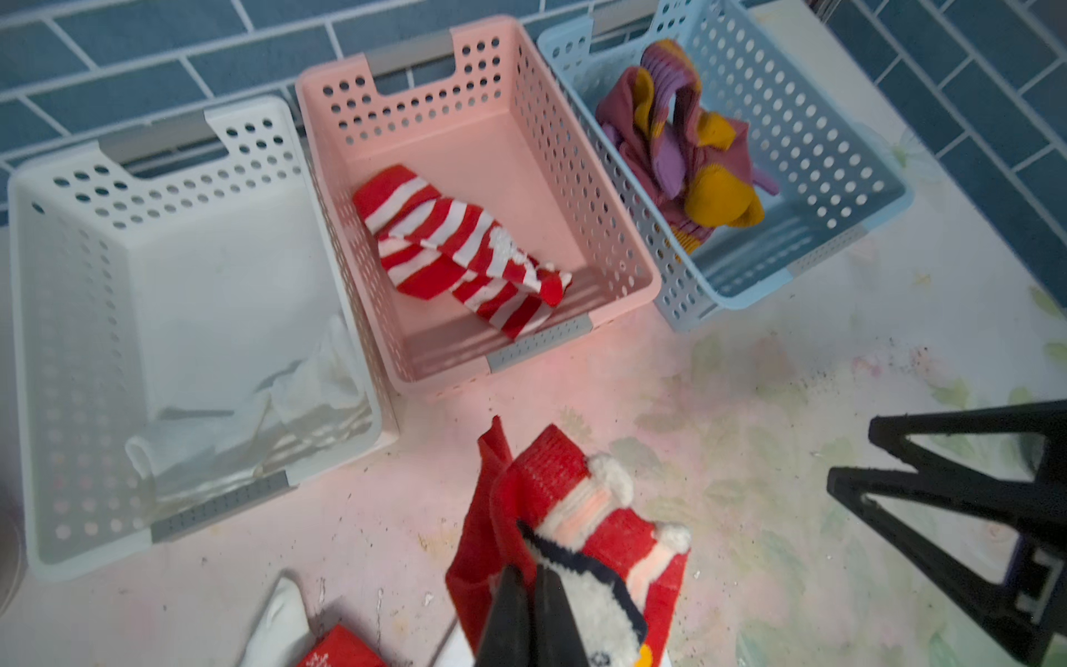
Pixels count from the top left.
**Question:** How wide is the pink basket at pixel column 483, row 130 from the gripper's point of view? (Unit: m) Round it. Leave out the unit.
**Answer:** 0.22

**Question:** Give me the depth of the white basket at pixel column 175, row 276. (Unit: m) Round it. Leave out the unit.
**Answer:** 0.35

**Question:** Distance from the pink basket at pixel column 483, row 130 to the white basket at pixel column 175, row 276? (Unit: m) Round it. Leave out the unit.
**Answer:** 0.33

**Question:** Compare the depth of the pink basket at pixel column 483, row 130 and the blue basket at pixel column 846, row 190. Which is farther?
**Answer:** pink basket

